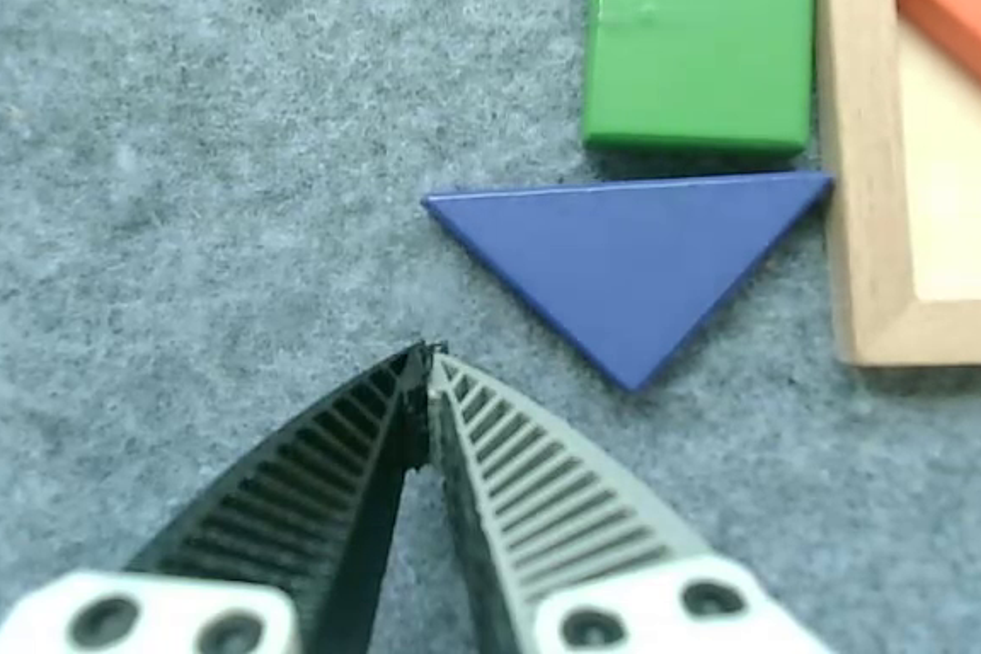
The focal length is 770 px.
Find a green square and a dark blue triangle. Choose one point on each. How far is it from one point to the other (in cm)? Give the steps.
Green square: at (700, 16), depth ≈ 11.8 cm
Dark blue triangle: at (625, 263), depth ≈ 11.6 cm
Difference across the image ≈ 3.9 cm
Depth difference = 11.8 - 11.6 = 0.2 cm
Distance = √(difference across the image² + depth difference²) = √(3.9² + 0.2²) = 3.9 cm
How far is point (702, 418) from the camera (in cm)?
12.3
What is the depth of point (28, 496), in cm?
13.1
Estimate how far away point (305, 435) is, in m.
0.102
